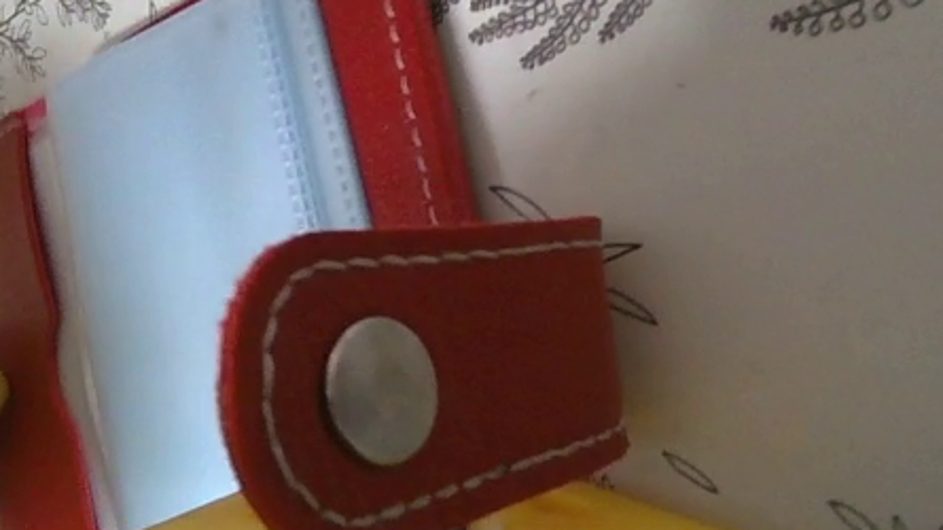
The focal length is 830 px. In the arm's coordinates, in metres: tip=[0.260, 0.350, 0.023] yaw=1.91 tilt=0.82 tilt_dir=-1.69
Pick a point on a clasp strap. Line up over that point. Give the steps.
Clasp strap: pixel (441, 386)
Spot straight below the gripper: (464, 473)
Offset right in the image ≈ 0.021 m (as if seen from straight overhead; perspective puts the point's pixel left of the landing spot)
Offset up in the image ≈ 0.024 m
Image right, in the arm's axes = (cos(yaw), sin(yaw)) = (cos(1.91), sin(1.91)) = (-0.333, 0.943)
Image up, in the arm's axes = (-sin(yaw), cos(yaw)) = (-0.943, -0.333)
Move = offset right × image right + offset up × image up = 0.021 × (-0.333, 0.943) + 0.024 × (-0.943, -0.333) = (-0.030, 0.012) m
Goal = tip + move = (0.260, 0.350) + (-0.030, 0.012) = (0.230, 0.362) m
Distance to move = √((-0.030)² + 0.012²) = 0.032 m
Lined up before the move (within 0.02 m)? 0.032 ≥ 0.02, so no
